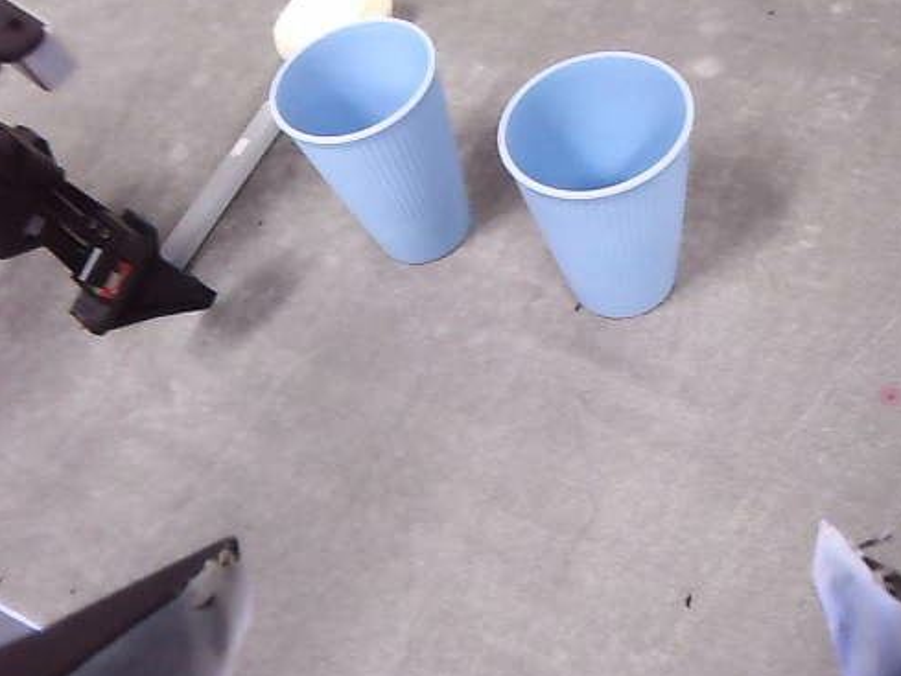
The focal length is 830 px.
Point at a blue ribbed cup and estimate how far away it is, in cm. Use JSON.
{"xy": [356, 96], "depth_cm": 43.4}
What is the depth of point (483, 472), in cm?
40.2
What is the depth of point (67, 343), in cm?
49.5
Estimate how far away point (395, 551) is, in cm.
39.1
